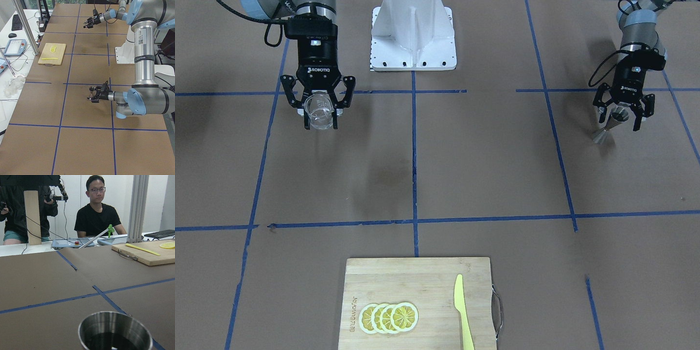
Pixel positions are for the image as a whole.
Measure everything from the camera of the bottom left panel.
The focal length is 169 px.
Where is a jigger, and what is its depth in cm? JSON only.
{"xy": [115, 331], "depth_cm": 18.2}
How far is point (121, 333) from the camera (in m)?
0.18
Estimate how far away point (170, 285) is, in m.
0.42
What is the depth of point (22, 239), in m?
1.55
